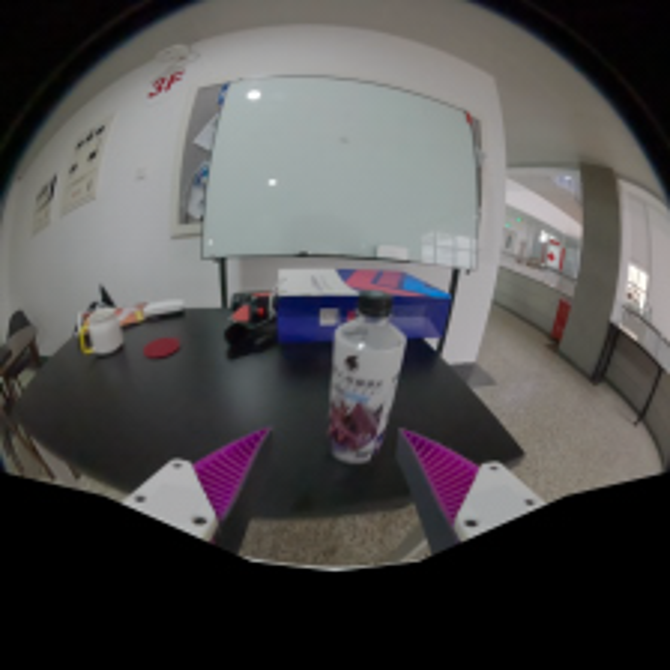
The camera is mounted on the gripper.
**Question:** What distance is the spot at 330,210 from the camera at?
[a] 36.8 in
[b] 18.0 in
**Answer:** a

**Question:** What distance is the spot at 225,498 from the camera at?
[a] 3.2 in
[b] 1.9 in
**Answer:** a

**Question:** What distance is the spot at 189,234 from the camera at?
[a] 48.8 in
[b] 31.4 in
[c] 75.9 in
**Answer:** a

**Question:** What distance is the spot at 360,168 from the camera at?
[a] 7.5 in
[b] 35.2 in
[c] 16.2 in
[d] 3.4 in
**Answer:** b

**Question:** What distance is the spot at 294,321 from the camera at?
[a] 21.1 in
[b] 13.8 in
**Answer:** a

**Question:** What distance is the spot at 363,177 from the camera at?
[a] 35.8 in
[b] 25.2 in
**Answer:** a

